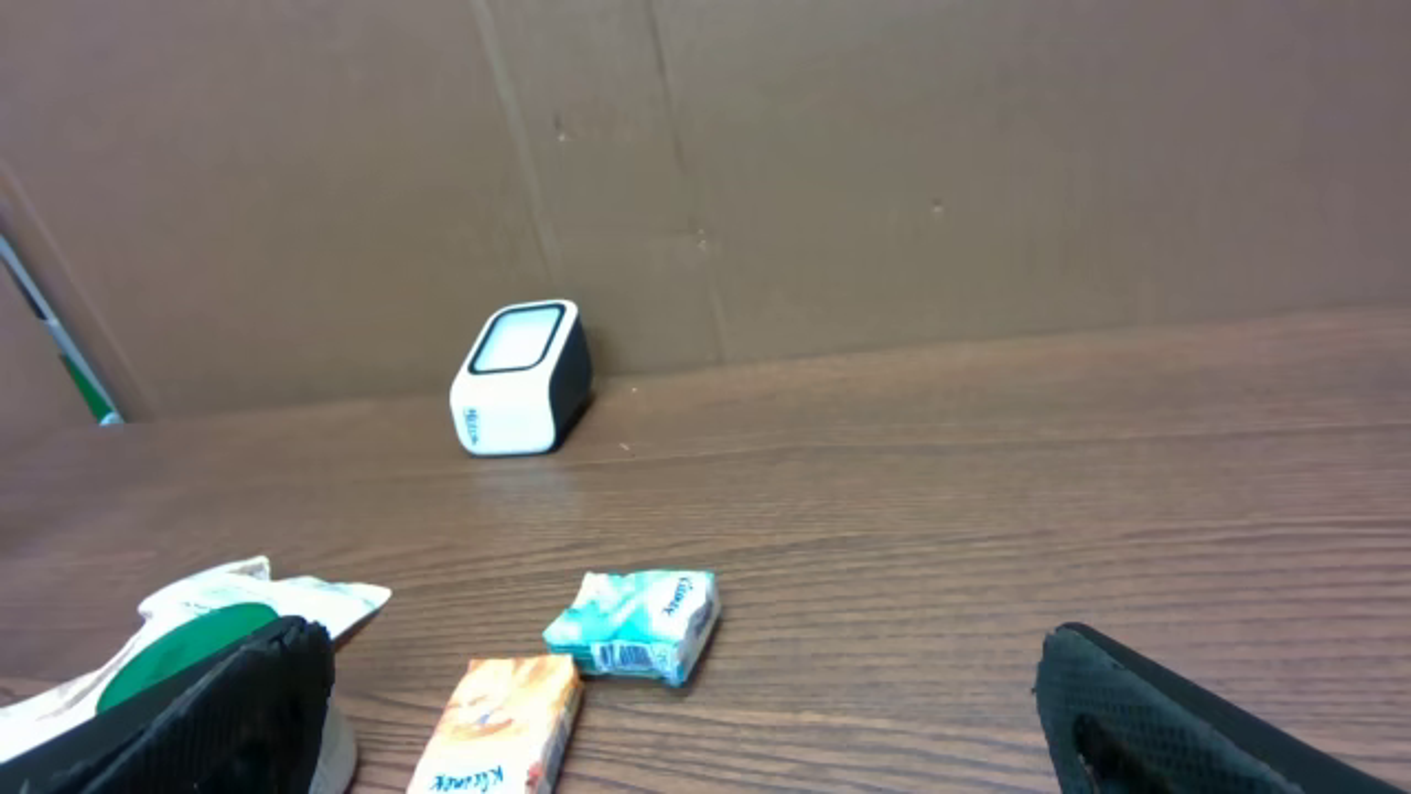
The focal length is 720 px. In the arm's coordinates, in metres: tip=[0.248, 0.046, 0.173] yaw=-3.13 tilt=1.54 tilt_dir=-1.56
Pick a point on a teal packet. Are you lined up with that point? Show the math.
Teal packet: pixel (633, 627)
Going straight down, the gripper lands: below the image
Gap right in the image ~ -0.062 m
Gap up in the image ~ 0.174 m
Image right, in the arm's axes = (cos(yaw), sin(yaw)) = (cos(-3.13), sin(-3.13)) = (-1.000, -0.012)
Image up, in the arm's axes = (-sin(yaw), cos(yaw)) = (0.012, -1.000)
Move = gap right * image right + gap up * image up = -0.062 * (-1.000, -0.012) + 0.174 * (0.012, -1.000) = (0.064, -0.173) m
Goal = tip + move = (0.248, 0.046) + (0.064, -0.173) = (0.312, -0.127) m
Distance to move = sqrt(0.064**2 + (-0.173)**2) = 0.184 m
Lined up (within 0.02 m)? 0.184 >= 0.02, so no
